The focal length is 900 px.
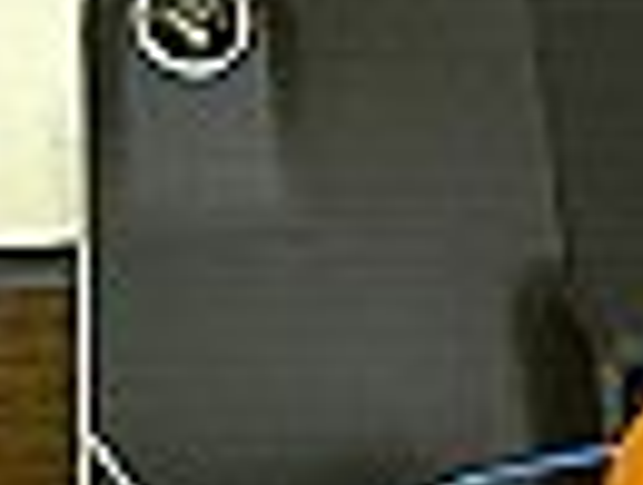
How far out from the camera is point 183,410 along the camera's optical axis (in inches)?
16.26

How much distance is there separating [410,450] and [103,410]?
13.5 cm

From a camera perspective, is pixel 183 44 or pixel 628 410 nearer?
pixel 628 410

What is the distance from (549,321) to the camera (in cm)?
42.3

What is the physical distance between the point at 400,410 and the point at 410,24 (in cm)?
19.9

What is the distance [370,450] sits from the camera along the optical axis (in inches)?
15.98

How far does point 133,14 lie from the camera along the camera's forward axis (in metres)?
0.450

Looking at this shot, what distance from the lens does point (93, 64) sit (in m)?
0.448

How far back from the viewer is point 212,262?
0.433m

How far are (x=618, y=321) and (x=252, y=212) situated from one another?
0.644 feet

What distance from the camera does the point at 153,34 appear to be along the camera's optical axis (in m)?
0.448

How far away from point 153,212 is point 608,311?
233 millimetres

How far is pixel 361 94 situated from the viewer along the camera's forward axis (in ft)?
1.501

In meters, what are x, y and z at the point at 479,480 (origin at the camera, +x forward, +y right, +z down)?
(0.396, 0.071, 0.108)

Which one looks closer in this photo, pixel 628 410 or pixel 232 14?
pixel 628 410

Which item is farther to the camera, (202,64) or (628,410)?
(202,64)

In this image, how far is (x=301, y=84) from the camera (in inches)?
18.00

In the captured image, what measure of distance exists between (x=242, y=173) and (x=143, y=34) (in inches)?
3.10

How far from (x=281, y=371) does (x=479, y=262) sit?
108 mm

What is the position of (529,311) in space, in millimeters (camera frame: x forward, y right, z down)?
(425, 101, 34)

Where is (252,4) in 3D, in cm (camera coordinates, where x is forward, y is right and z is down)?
(46.0, -3.2, -11.7)
